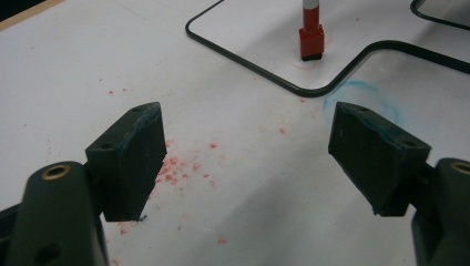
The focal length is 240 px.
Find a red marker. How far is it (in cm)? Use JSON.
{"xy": [310, 32], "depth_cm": 16.9}
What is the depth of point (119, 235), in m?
0.133
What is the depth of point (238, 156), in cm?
15.0
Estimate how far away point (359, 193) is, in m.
0.127
